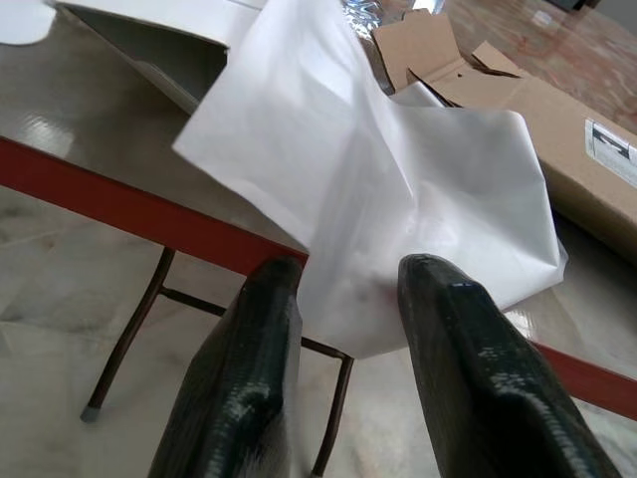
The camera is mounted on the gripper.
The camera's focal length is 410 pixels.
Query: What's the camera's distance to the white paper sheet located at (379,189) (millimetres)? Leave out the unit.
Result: 114
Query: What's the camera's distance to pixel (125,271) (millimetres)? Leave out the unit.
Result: 902
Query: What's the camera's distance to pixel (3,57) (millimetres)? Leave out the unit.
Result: 122
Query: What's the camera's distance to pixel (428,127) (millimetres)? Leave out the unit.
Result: 150
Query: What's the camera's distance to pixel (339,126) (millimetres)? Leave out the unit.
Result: 102
